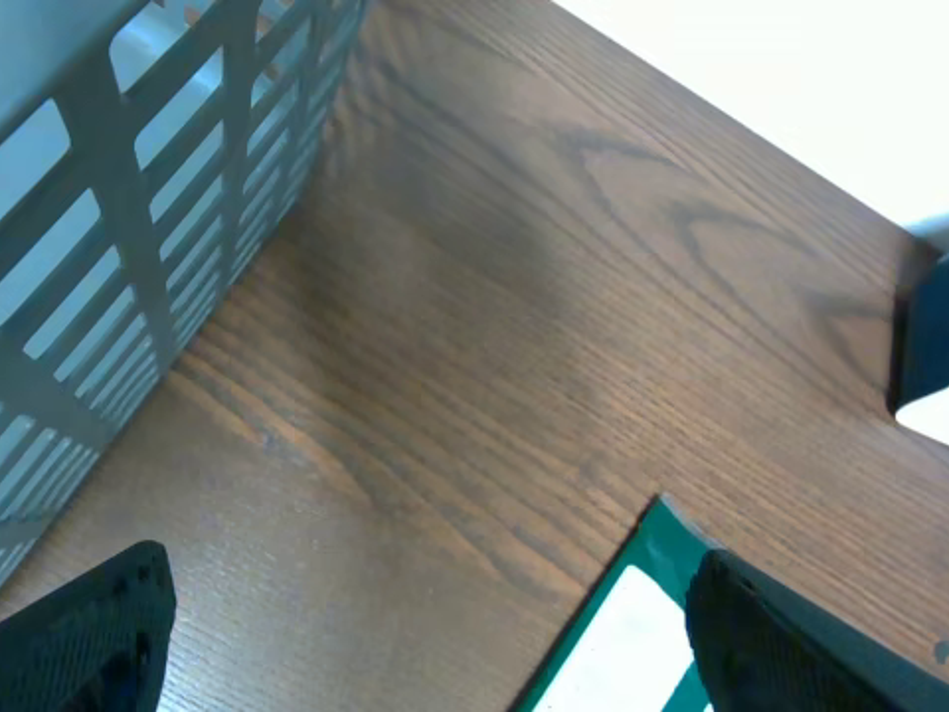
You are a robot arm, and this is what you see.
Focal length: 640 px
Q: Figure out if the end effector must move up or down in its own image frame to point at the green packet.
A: Down.
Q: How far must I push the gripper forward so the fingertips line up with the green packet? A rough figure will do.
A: 149 mm.
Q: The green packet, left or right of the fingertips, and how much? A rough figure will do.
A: Right 99 mm.
